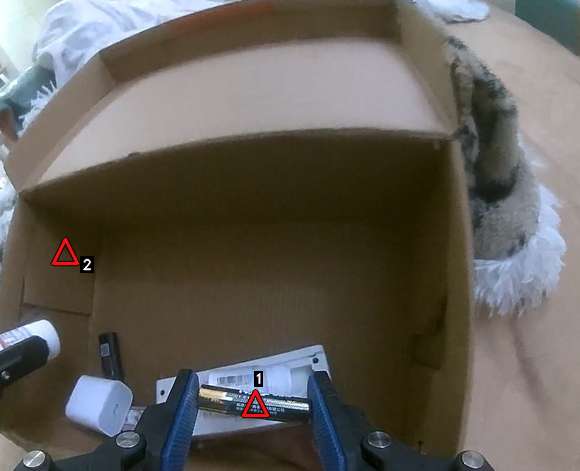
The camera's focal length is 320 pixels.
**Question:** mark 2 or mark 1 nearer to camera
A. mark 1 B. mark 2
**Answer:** A

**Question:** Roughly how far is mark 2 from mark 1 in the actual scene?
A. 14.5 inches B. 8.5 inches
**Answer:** B

